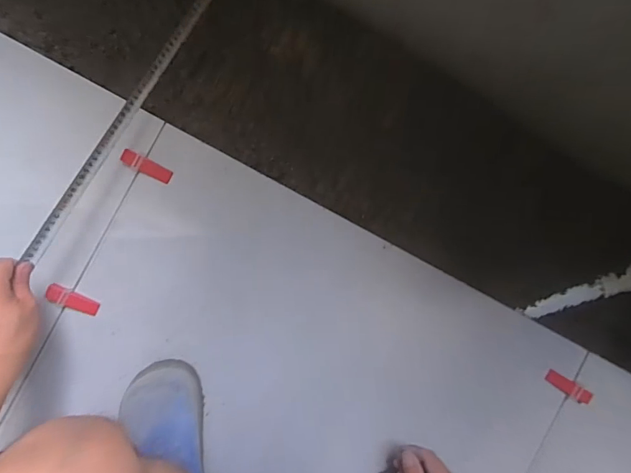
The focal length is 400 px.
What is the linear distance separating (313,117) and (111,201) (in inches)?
12.83

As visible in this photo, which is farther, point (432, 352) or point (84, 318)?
point (432, 352)

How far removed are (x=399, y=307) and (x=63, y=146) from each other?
0.562 meters

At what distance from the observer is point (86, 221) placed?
0.583 metres

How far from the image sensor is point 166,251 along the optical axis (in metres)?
0.603

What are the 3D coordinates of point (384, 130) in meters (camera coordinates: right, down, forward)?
(0.109, -0.168, 0.630)

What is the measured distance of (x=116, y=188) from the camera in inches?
23.02

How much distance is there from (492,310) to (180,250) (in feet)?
1.641

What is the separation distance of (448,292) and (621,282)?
0.275 meters

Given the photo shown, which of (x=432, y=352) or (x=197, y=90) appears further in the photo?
(x=432, y=352)

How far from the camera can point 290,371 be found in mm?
622

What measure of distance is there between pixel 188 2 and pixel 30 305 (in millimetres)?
473

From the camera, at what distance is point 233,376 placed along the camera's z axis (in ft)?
2.012

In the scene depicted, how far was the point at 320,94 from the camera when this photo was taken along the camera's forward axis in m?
0.607

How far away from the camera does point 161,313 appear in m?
0.602

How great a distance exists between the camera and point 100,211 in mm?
585

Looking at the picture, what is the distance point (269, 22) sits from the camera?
0.609m

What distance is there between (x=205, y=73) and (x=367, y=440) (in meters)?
0.612

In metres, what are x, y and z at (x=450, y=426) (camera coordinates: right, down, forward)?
(0.226, 0.317, 0.666)

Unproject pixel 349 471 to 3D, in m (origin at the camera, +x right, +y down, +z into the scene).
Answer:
(0.052, 0.359, 0.608)
